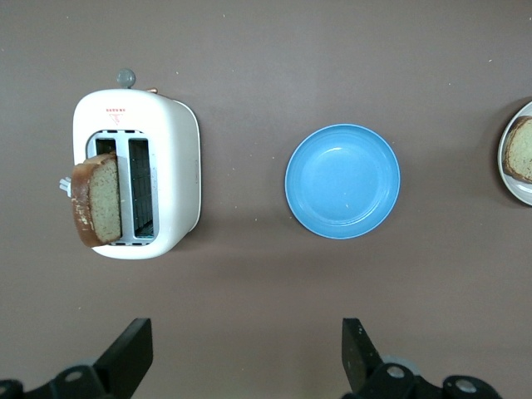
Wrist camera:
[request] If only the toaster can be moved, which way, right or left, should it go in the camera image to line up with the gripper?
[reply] right
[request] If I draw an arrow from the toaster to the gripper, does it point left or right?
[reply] right
